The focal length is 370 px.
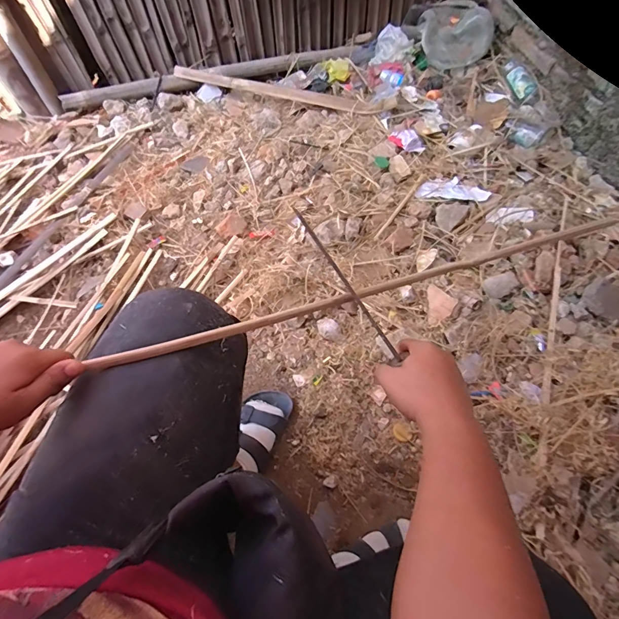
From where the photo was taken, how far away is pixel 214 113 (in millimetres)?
1209

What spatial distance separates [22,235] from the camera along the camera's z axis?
1.012 meters

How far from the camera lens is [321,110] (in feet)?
3.925

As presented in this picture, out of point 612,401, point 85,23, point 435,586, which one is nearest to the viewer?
point 435,586

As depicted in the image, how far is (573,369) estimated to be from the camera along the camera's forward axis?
72.9cm

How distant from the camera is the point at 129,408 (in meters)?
0.380

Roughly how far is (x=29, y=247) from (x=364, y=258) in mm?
870

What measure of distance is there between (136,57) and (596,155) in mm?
1378

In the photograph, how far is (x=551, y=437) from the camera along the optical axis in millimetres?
669

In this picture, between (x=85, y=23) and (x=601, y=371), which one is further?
(x=85, y=23)

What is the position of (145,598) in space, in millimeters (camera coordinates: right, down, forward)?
(-120, 213, 274)

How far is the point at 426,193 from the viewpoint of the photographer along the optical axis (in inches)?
39.43

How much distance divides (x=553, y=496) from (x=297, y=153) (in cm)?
101.7

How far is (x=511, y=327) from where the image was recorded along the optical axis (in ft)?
2.631

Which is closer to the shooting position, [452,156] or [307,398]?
[307,398]

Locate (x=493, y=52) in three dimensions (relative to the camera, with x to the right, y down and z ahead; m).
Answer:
(0.621, -0.868, 1.261)

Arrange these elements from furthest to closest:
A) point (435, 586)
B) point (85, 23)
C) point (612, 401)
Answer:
1. point (85, 23)
2. point (612, 401)
3. point (435, 586)

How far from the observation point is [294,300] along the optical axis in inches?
33.98

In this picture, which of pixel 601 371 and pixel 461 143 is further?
pixel 461 143

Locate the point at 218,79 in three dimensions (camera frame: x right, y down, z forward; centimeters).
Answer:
(-29.5, -74.7, 120.9)

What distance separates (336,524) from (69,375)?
0.549m

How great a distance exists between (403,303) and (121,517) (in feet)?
2.243

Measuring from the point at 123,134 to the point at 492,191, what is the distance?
3.576ft
